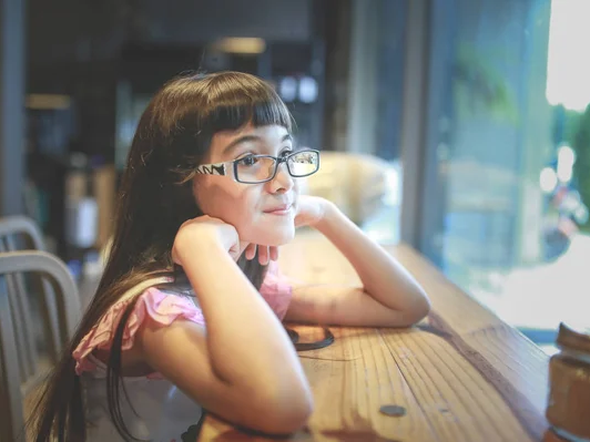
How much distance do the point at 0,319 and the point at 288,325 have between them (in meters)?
0.49

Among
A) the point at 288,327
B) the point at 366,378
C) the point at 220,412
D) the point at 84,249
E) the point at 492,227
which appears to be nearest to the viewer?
the point at 220,412

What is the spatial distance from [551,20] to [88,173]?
3905 millimetres

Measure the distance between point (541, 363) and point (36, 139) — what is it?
16.6 ft

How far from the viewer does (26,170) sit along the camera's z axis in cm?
502

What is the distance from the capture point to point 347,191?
2.53m

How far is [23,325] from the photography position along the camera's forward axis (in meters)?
1.53

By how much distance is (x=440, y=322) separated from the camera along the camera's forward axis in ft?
3.63

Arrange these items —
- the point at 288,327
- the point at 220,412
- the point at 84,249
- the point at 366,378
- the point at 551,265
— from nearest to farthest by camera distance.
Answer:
the point at 220,412 → the point at 366,378 → the point at 288,327 → the point at 551,265 → the point at 84,249

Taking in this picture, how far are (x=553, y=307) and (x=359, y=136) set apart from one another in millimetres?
2555

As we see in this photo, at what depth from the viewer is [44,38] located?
522cm

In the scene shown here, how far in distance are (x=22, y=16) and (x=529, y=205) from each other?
216cm

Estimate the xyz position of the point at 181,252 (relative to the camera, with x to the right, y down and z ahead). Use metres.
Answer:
(-0.14, 0.04, 0.78)

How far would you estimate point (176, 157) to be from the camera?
0.88 metres

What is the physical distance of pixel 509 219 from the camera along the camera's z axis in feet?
7.19

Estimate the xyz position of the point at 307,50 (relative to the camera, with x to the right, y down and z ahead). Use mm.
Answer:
(98, -1314, 4988)

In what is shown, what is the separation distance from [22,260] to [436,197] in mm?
1597

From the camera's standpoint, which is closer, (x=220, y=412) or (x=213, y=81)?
(x=220, y=412)

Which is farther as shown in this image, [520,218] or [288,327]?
[520,218]

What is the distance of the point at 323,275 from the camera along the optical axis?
1.54 meters

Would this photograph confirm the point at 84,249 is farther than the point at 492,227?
Yes

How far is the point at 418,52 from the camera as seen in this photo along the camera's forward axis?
232cm

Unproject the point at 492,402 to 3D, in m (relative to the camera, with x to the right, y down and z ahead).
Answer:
(0.22, 0.20, 0.72)
